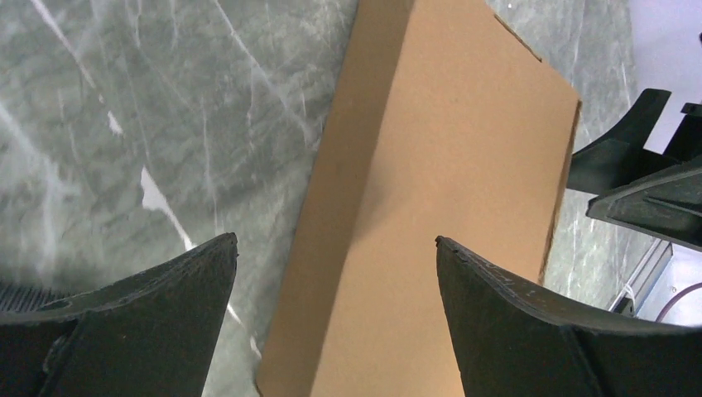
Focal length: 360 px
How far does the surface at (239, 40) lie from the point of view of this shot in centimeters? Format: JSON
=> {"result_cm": 19.6}
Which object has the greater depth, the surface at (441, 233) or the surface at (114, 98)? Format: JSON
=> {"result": "surface at (441, 233)"}
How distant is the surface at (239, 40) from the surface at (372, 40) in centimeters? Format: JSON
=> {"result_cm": 7.5}
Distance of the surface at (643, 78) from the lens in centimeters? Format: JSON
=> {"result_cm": 51.3}
